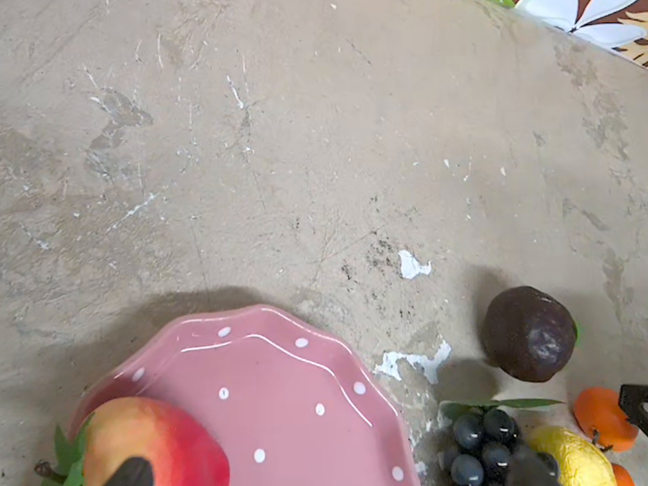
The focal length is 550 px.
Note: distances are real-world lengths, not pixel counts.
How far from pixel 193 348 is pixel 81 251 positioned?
7.6 cm

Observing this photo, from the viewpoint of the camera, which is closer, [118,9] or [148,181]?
[148,181]

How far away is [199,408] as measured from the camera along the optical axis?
290mm

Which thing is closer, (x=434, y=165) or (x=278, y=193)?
(x=278, y=193)

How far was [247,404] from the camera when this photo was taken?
0.304 metres

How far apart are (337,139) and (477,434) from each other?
21.2cm

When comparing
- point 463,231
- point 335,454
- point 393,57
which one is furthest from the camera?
point 393,57

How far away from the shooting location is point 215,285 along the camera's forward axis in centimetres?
32.8

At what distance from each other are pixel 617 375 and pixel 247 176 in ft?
1.183

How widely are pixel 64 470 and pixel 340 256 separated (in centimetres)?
20.7

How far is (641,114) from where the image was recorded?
0.719 metres

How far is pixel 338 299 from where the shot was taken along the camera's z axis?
1.212 ft

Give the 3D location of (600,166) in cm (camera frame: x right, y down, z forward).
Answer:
(31.1, -8.3, 61.4)

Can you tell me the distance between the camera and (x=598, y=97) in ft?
2.205

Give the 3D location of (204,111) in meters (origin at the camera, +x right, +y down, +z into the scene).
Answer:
(-0.080, -0.084, 0.366)

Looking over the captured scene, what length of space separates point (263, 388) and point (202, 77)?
7.81 inches

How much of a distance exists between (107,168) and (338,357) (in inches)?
6.63

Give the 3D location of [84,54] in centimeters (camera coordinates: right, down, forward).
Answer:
(-14.8, -11.0, 33.6)

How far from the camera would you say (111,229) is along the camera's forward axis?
30.8 centimetres

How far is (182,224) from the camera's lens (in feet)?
1.085

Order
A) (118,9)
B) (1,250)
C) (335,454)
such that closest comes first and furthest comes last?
(1,250) < (335,454) < (118,9)

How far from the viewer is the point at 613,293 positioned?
53.2 cm

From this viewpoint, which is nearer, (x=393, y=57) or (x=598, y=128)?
(x=393, y=57)
